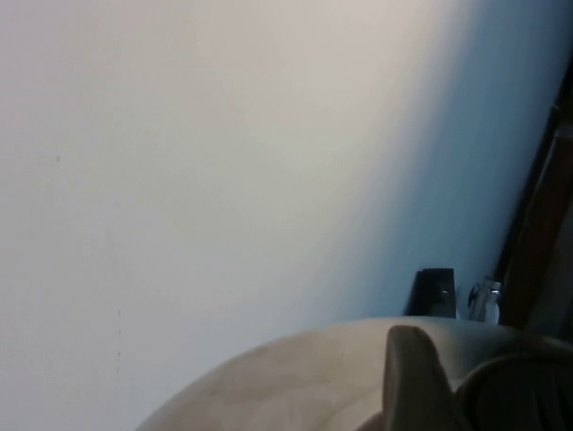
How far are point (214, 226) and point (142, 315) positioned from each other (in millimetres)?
110

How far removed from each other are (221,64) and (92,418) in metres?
0.333

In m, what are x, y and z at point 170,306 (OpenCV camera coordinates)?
(-0.108, 0.085, 0.528)

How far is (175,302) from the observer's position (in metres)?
0.532

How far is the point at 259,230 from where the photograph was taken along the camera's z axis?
619mm

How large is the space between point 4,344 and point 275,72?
0.349 meters

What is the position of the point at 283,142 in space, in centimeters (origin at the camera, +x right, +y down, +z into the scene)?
(-0.3, -7.9, 61.7)

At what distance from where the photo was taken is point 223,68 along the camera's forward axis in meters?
0.523

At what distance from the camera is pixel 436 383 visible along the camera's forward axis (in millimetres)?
89

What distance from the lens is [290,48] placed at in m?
0.591

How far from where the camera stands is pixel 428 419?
0.078 m

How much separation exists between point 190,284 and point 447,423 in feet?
1.578

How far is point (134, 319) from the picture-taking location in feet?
1.625

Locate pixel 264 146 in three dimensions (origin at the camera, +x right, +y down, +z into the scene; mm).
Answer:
(-23, -72, 592)

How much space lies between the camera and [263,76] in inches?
22.32

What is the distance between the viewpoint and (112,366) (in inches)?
19.59
